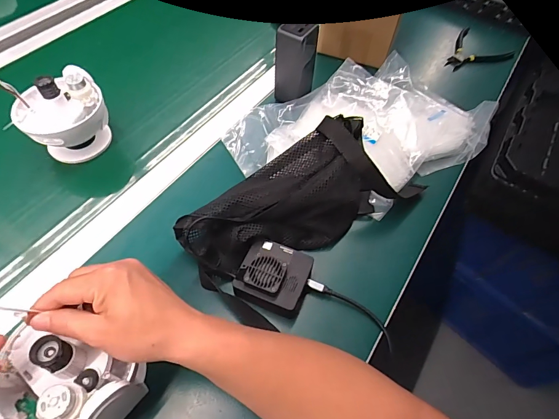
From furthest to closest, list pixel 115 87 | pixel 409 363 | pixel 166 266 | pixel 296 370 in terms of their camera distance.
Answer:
pixel 409 363
pixel 115 87
pixel 166 266
pixel 296 370

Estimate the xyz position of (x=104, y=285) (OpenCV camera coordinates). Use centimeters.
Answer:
(-13.8, 6.0, 28.2)

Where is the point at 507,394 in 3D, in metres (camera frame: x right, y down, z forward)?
(0.636, 0.515, 0.991)

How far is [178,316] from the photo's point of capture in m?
0.293

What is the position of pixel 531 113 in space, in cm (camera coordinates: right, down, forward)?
(43.6, -16.5, 61.5)

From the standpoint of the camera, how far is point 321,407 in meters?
0.291

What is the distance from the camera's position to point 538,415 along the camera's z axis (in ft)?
3.088

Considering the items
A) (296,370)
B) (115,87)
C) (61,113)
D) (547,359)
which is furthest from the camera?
(547,359)

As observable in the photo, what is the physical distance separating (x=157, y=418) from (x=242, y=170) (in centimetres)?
32.5

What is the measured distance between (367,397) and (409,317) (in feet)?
2.573

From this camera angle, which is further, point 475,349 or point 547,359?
point 475,349

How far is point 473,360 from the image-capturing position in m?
1.049

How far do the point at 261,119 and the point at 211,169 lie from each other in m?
0.118

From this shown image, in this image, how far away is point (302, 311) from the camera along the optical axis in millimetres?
418

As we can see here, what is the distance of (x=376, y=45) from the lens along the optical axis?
2.063 feet

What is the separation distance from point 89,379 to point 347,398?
0.726 feet

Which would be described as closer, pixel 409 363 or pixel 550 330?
pixel 550 330

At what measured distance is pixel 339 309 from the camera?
16.28 inches

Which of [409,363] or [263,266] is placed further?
[409,363]

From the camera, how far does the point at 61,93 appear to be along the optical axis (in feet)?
1.642

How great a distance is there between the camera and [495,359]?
3.428 feet

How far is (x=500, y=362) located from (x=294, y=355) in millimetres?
1030

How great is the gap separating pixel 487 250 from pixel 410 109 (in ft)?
1.704
